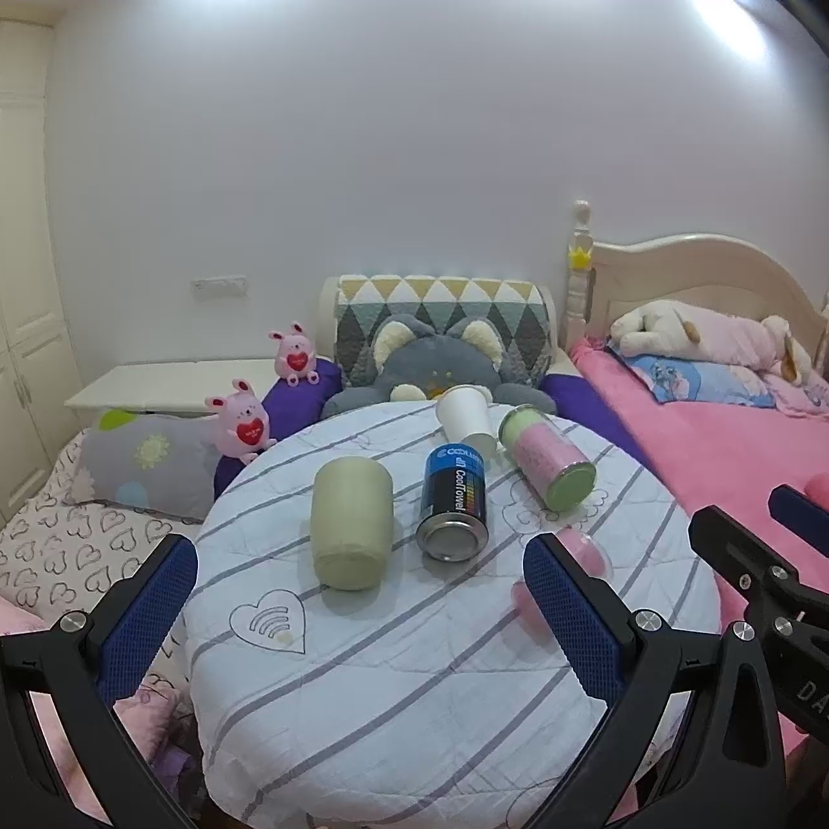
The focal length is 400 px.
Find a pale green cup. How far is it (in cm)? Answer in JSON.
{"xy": [350, 524], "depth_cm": 31.0}
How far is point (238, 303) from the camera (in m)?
1.398
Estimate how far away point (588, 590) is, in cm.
7.7
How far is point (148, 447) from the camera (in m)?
1.054
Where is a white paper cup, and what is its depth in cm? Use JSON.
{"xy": [465, 418], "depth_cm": 46.7}
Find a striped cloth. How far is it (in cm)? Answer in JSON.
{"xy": [430, 674], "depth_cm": 24.4}
